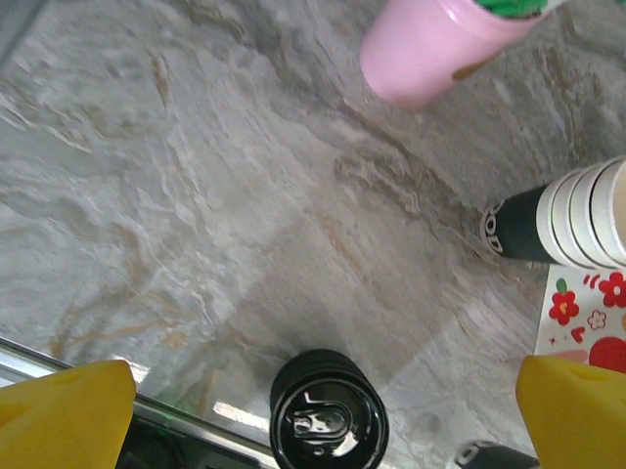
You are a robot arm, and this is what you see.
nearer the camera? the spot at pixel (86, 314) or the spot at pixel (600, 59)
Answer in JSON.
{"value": "spot at pixel (86, 314)"}

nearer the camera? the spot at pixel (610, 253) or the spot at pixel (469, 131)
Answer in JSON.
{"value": "spot at pixel (610, 253)"}

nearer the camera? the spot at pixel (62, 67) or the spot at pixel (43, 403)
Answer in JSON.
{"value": "spot at pixel (43, 403)"}

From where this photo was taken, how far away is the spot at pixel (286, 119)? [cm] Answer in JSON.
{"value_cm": 38.2}

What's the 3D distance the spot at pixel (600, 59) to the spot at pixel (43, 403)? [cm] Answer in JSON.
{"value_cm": 62.5}

